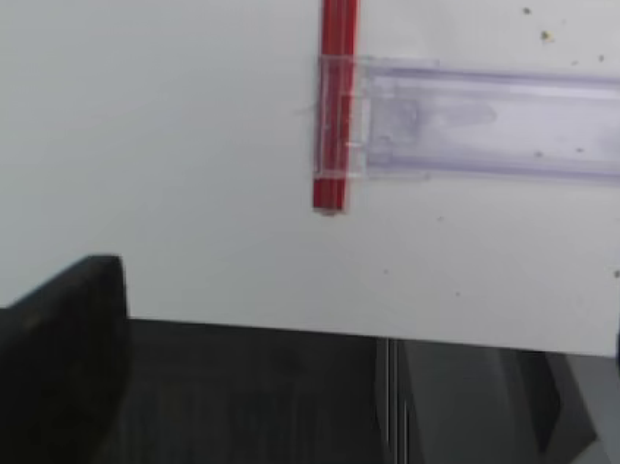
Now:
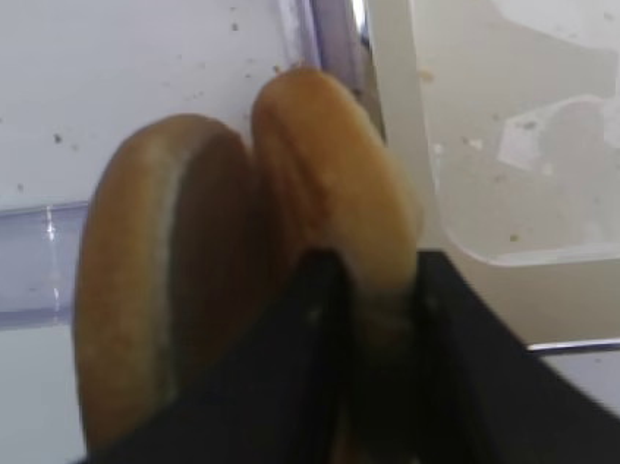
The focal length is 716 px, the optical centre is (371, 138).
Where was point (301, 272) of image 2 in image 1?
on the gripper
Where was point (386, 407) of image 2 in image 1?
out of view
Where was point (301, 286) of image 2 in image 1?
on the gripper
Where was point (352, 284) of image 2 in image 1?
moved
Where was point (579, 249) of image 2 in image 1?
out of view
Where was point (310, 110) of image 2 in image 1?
out of view
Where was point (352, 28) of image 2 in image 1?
out of view
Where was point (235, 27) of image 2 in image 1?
out of view
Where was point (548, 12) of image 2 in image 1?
out of view
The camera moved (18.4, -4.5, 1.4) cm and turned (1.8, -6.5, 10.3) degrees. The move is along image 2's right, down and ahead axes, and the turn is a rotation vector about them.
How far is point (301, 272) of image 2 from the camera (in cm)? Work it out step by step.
Same point in image 1: it moves with the camera, so can't triangulate
Depth ≈ 10.7 cm
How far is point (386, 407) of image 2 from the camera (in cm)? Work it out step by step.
Same point in image 1: out of view, so can't triangulate
Depth ≈ 10.8 cm
